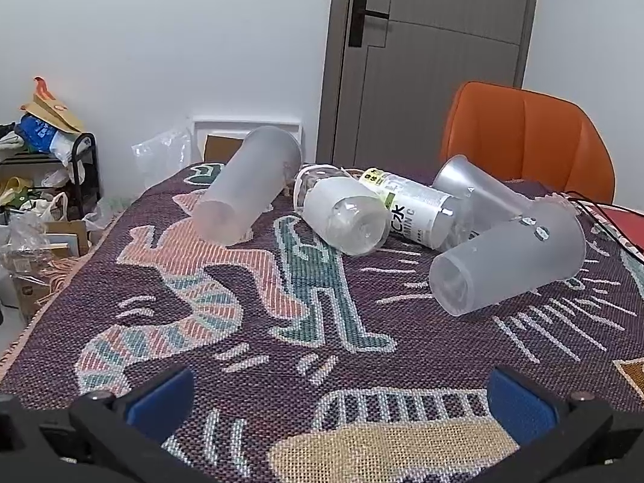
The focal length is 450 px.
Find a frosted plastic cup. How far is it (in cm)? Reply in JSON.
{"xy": [265, 162], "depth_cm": 49.1}
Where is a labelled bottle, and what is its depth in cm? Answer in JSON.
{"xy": [429, 217], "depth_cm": 44.1}
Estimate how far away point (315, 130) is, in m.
1.787
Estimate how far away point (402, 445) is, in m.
0.246
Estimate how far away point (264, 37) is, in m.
1.578
